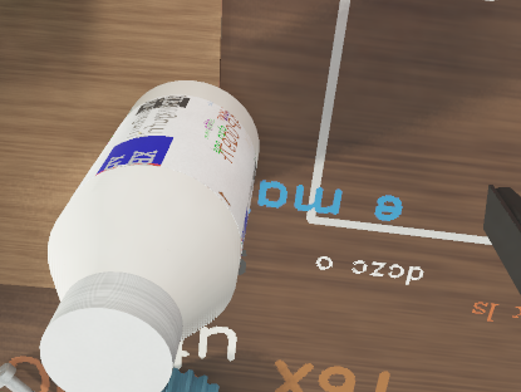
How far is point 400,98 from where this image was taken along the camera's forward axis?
234mm

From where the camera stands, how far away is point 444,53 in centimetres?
22.4

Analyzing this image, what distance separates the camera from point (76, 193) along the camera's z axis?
177 millimetres

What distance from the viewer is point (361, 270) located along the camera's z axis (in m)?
0.275

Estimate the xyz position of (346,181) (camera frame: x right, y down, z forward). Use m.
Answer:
(0.035, -0.006, 0.253)

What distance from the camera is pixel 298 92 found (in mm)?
236

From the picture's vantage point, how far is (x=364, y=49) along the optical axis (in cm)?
22.6

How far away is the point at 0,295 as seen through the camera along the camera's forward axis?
0.295m

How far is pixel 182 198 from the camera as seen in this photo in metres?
0.167

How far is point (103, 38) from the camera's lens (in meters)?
0.230

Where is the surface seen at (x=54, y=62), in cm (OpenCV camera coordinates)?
(-7.4, -4.9, 23.6)

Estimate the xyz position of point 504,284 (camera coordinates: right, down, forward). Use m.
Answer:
(0.106, 0.039, 0.273)
